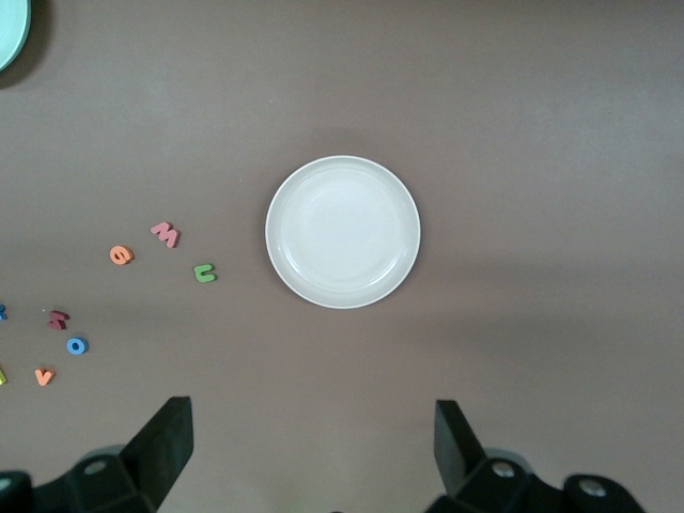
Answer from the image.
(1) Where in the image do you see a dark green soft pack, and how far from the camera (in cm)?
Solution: This photo doesn't show any dark green soft pack.
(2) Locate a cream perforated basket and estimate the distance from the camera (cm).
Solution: There isn't a cream perforated basket in this view.
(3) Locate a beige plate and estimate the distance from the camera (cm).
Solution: (342, 231), 55cm
